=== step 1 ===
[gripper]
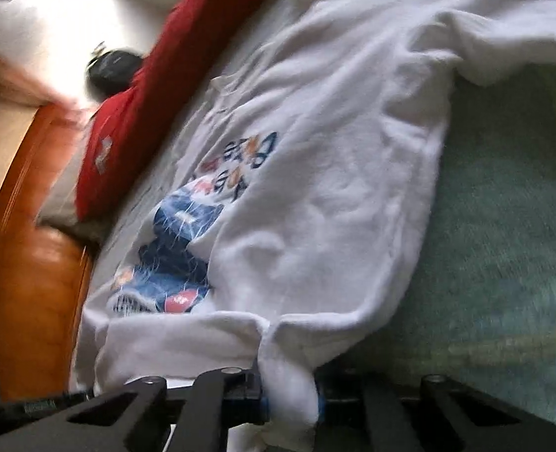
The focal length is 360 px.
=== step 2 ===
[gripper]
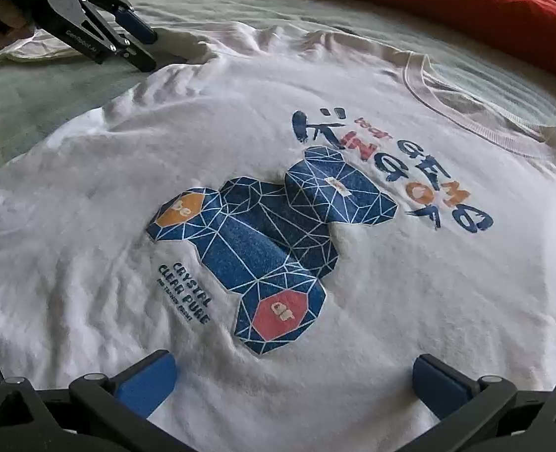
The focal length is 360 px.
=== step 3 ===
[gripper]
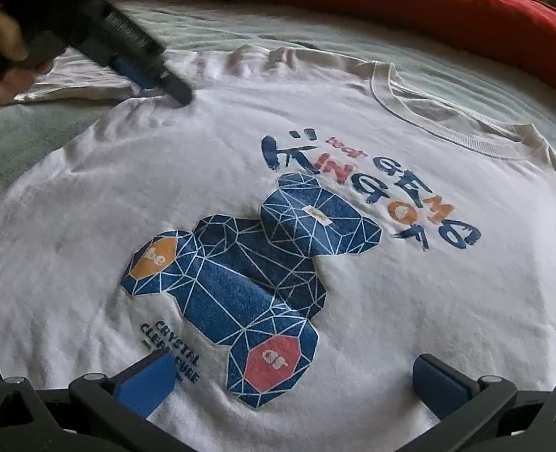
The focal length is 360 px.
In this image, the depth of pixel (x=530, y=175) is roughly 9.5 inches.
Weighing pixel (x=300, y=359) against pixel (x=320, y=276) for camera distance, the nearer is pixel (x=300, y=359).
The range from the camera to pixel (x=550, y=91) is 15.7 inches.
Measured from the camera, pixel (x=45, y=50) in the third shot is 7.7 inches away.
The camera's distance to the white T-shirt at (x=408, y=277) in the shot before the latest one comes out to 6.6 inches.
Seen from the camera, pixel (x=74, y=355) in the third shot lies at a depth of 5.6 inches.
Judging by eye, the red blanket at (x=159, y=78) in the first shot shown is 24.5 inches from the camera.
